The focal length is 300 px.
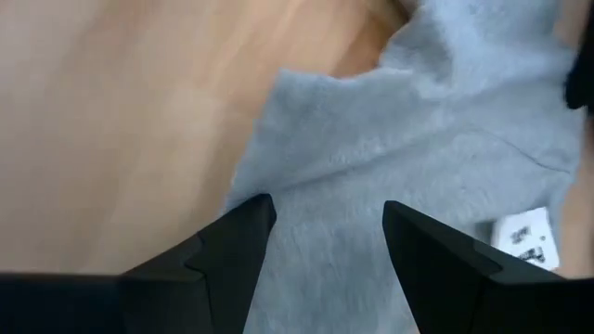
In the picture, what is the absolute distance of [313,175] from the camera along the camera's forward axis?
11.8cm

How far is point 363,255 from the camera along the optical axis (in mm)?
126

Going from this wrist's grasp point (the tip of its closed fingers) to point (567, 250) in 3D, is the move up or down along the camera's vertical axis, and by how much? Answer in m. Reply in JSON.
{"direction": "down", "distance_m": 0.039}

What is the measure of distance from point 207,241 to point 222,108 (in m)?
0.047

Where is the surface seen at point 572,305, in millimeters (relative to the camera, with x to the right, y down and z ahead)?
(38, 19, 41)

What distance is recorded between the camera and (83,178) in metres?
0.082

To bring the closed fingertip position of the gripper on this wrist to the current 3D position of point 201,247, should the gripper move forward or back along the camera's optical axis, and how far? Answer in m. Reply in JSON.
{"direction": "back", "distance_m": 0.041}

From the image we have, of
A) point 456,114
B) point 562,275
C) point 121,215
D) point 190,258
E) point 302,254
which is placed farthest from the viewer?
point 562,275

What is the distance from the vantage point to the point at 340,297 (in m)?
0.121

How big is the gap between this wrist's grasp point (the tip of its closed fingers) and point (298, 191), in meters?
0.016

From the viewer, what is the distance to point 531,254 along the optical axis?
164 mm

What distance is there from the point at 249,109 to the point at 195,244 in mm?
51

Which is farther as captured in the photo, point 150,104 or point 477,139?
point 477,139

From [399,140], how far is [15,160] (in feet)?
0.434

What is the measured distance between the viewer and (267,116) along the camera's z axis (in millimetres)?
107

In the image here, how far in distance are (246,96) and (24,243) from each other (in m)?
0.074

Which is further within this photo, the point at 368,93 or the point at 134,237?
the point at 368,93

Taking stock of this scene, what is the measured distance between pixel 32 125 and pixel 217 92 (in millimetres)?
50

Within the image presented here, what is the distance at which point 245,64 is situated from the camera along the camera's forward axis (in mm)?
103

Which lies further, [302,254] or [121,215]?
[302,254]

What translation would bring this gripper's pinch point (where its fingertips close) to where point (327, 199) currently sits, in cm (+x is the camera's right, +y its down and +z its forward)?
(0.2, -0.5, 1.2)

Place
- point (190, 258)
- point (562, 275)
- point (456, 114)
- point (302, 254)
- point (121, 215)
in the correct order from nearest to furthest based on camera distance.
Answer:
1. point (190, 258)
2. point (121, 215)
3. point (302, 254)
4. point (456, 114)
5. point (562, 275)

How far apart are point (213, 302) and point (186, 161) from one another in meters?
0.047

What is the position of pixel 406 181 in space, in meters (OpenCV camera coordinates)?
(0.050, 0.006, 0.138)

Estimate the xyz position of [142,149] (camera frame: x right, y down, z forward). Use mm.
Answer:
(-45, -5, 89)

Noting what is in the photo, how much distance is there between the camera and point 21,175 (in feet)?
0.250

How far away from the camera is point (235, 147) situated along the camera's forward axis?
101 millimetres
